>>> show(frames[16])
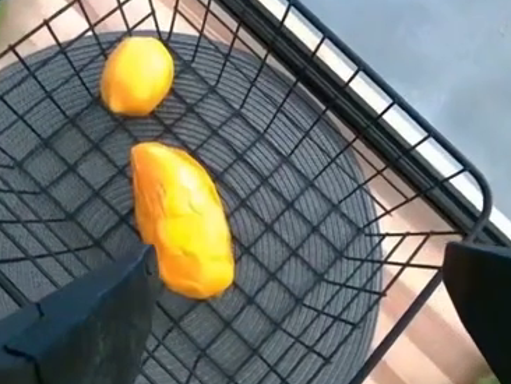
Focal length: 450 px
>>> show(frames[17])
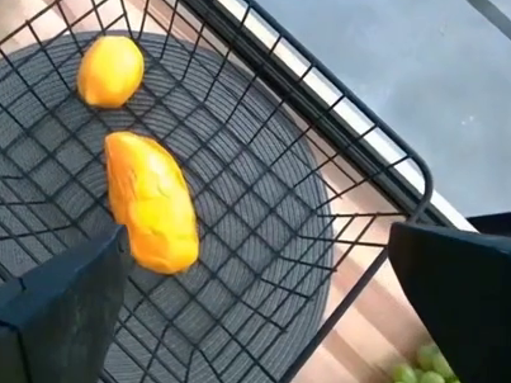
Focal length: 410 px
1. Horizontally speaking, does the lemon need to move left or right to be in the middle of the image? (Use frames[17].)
right
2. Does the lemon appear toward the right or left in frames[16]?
left
